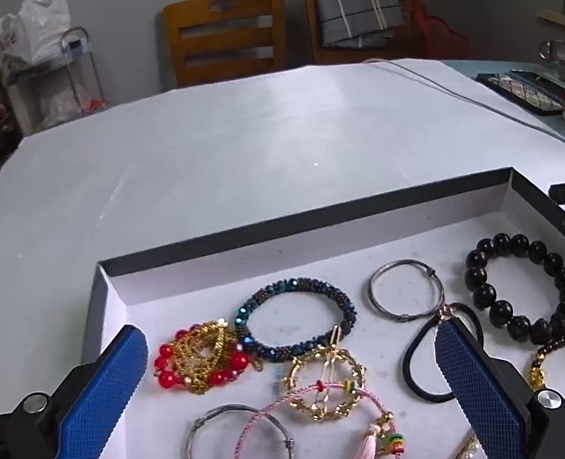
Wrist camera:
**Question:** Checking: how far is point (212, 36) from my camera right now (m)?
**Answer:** ~1.081 m

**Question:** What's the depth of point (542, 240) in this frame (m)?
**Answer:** ~0.206 m

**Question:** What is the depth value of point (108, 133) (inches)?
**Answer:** ~18.0 in

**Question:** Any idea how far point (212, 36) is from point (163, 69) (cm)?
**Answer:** ~23.1 cm

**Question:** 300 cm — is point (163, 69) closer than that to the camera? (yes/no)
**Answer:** Yes

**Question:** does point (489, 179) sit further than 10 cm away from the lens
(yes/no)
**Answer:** Yes

